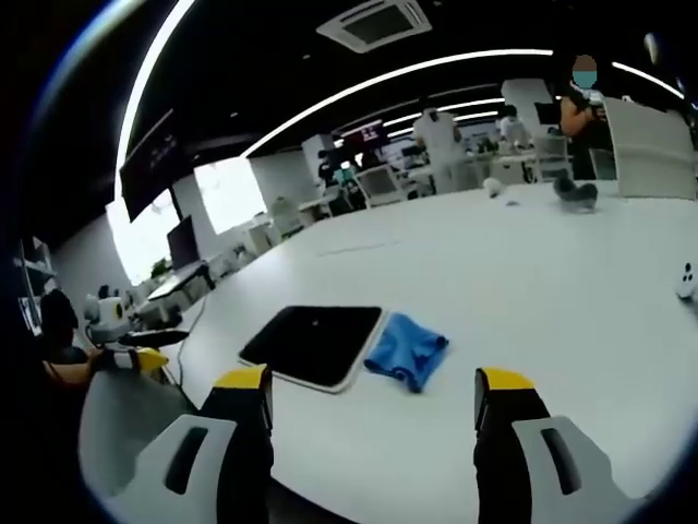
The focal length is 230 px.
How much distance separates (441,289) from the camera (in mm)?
359

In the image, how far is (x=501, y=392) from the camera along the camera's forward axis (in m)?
0.071

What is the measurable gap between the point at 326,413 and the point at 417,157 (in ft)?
18.731

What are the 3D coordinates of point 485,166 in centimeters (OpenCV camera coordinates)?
(116.6, -96.6, 183.7)

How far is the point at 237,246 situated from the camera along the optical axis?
4.711 metres

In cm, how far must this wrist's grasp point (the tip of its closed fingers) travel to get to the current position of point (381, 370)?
13.2

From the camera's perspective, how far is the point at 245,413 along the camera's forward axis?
62 mm

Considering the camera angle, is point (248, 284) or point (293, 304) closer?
point (293, 304)

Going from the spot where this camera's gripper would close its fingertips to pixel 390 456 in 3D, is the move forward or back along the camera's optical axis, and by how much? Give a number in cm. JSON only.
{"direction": "forward", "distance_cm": 1.9}

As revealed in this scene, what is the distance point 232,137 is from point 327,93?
2132 mm

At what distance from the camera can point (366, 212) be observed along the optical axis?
4.050 ft

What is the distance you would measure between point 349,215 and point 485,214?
2.773 ft

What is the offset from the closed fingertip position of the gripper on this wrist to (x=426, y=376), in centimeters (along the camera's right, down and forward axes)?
(5.3, 5.6, 8.5)

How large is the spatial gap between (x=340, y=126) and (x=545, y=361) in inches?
264.08

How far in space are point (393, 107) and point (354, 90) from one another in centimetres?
140.9

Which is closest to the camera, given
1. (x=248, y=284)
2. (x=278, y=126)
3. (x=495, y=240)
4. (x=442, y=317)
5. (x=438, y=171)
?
(x=442, y=317)

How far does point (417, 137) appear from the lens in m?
2.189

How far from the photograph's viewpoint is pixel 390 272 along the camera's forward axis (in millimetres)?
473

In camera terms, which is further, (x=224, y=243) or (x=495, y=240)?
(x=224, y=243)

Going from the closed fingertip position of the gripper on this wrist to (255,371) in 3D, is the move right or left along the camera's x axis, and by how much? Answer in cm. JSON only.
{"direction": "left", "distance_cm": 6.2}

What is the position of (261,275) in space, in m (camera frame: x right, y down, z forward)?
(-0.366, 0.030, 0.762)

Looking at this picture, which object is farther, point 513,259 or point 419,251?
point 419,251

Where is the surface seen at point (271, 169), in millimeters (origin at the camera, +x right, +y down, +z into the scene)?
(-2509, -2630, 5459)

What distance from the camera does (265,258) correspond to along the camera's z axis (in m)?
1.013

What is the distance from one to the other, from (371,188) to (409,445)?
2.279 m

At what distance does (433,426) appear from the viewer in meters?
0.163

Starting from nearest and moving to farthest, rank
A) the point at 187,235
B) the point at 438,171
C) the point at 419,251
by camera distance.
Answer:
1. the point at 419,251
2. the point at 187,235
3. the point at 438,171
